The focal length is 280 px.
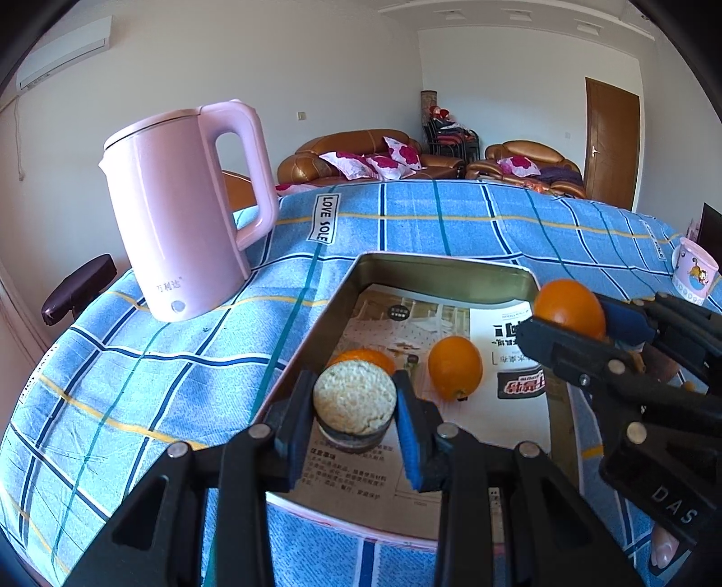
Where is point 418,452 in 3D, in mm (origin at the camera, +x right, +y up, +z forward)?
(19, -42, 71)

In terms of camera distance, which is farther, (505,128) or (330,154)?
(505,128)

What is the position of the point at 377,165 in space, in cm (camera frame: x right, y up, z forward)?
(21.1, 128.2, 221.8)

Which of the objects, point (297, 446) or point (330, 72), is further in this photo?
point (330, 72)

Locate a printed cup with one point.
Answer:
[693,278]

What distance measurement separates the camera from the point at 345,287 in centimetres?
20.3

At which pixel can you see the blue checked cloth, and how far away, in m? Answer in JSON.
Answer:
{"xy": [135, 370], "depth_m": 0.197}

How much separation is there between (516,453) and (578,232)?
412 millimetres

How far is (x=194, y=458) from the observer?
0.211ft

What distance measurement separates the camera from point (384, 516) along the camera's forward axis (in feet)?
0.355

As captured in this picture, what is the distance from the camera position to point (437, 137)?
10.367 feet

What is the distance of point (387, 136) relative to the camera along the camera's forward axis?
2734 millimetres

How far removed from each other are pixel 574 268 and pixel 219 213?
420 millimetres

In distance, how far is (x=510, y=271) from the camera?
0.642ft

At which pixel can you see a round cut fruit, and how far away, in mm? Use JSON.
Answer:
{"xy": [354, 402], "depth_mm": 99}

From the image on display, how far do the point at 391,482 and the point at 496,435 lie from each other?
67 millimetres

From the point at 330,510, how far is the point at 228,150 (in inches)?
94.74

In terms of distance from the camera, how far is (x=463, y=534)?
0.040m

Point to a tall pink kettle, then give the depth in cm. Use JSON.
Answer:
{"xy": [185, 225], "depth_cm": 22.4}

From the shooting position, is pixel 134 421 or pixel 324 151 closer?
pixel 134 421

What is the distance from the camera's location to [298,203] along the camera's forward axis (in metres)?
0.375

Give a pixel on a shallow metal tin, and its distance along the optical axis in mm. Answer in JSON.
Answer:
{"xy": [440, 273], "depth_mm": 225}
